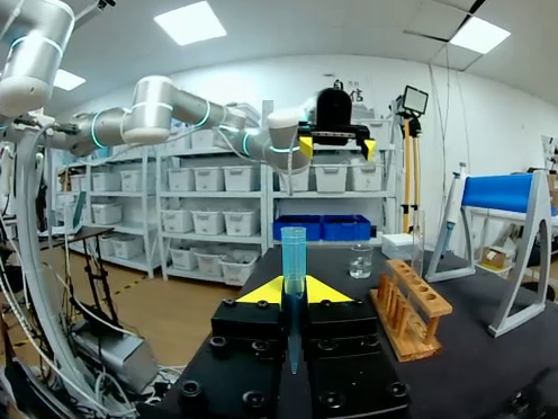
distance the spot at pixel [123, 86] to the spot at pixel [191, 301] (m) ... 3.41
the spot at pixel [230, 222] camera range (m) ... 2.20
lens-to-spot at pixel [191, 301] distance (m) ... 1.93
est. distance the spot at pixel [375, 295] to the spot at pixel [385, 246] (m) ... 0.37
